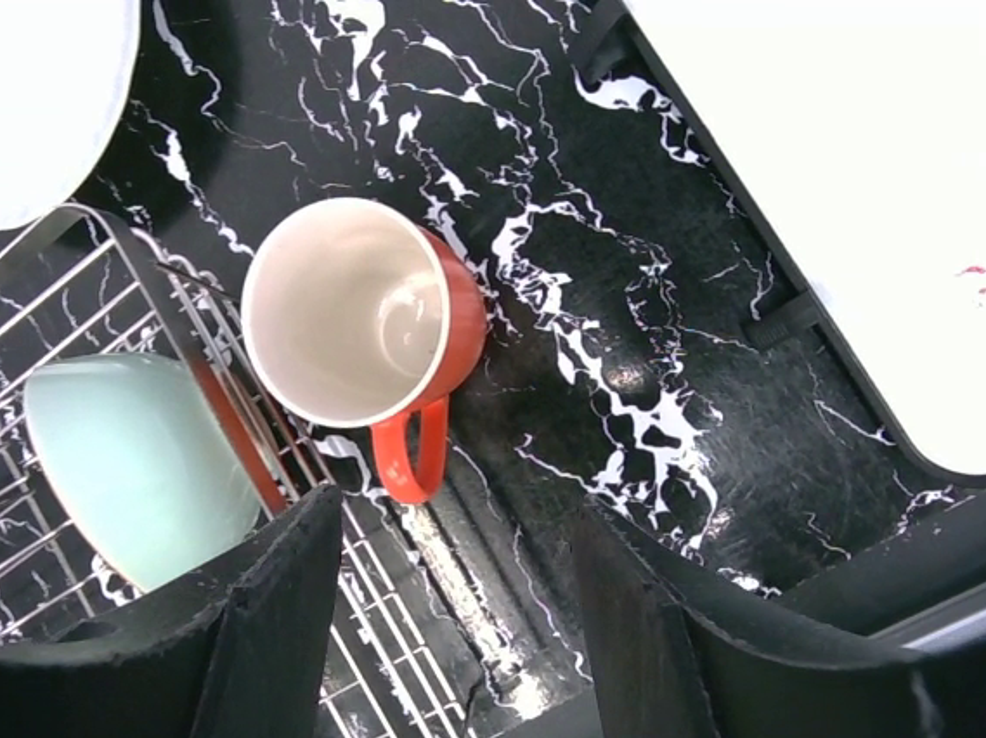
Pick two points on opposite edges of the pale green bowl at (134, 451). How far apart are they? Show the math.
Real span: about 6.0 cm
Opposite edges: (61, 500), (212, 415)
Span in the image = sqrt((212 - 61)^2 + (500 - 415)^2) = 173 px
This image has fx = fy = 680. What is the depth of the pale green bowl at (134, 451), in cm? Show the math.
Distance = focal length * real span / span in the image = 680 * 6.0 / 173 = 23.6 cm
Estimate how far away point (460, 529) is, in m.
0.35
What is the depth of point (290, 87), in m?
0.35
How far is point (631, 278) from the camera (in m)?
0.32
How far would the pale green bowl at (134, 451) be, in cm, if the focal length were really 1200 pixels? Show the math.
Distance = focal length * real span / span in the image = 1200 * 6.0 / 173 = 41.6 cm
